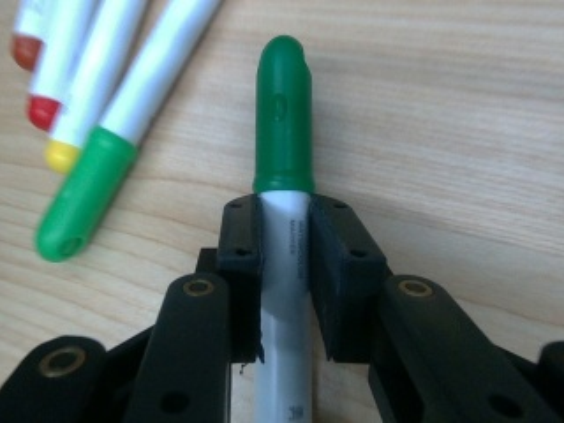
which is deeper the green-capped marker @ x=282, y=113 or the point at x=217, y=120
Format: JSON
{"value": "point at x=217, y=120"}
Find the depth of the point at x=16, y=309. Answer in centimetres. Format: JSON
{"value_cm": 13.0}
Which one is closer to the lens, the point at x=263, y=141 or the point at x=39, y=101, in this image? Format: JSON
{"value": "point at x=263, y=141"}
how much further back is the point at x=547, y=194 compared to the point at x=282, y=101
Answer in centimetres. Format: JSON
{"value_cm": 2.3}
